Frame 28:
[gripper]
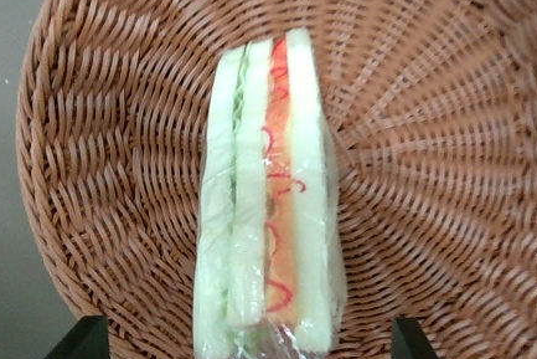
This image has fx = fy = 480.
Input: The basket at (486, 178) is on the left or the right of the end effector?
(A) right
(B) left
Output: A
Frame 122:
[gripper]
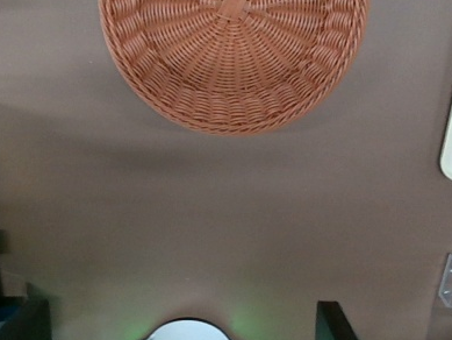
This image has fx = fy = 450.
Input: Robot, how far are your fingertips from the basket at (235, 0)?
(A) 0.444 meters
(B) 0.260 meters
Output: A
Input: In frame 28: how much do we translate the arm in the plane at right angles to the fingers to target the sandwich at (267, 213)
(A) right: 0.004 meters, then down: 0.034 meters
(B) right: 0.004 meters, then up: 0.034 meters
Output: B
